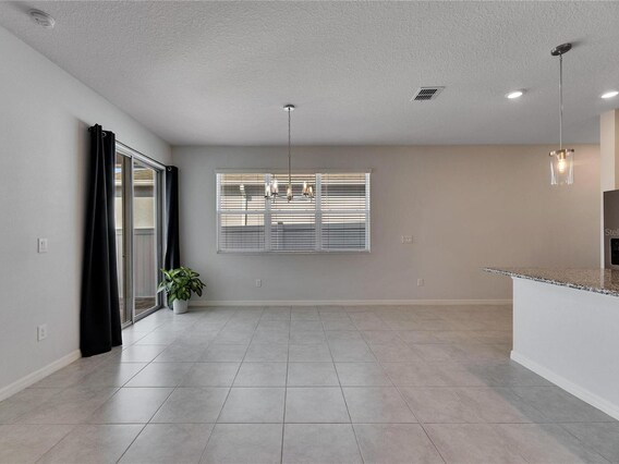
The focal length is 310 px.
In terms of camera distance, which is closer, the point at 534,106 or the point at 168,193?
the point at 534,106

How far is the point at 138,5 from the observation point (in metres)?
2.08

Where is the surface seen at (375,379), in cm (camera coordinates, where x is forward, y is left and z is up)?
(276, -57, -128)

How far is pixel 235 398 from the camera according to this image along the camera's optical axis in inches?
94.6

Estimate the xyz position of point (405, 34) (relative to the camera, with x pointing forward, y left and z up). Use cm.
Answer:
(246, -74, 153)

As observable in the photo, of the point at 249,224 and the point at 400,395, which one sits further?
the point at 249,224

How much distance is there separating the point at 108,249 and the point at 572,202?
722 cm

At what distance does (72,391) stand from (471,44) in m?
4.30

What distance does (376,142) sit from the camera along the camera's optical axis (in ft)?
17.6

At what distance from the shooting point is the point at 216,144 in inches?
211

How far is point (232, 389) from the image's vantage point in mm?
2540

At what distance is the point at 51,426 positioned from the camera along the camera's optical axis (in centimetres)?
201

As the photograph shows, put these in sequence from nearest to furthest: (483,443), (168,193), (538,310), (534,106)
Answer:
(483,443)
(538,310)
(534,106)
(168,193)

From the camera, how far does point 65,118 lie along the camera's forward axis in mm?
2961

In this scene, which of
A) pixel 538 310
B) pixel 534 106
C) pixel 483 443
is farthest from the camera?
pixel 534 106

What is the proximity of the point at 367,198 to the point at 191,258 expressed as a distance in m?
3.29

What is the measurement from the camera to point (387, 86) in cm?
332

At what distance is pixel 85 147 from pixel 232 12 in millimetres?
2259

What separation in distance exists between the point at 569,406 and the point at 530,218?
13.5ft

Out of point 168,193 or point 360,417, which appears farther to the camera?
point 168,193

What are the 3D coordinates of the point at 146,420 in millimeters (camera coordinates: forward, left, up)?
(2098, 1120, -1296)

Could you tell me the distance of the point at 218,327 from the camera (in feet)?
13.9

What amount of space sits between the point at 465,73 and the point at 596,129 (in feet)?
10.6
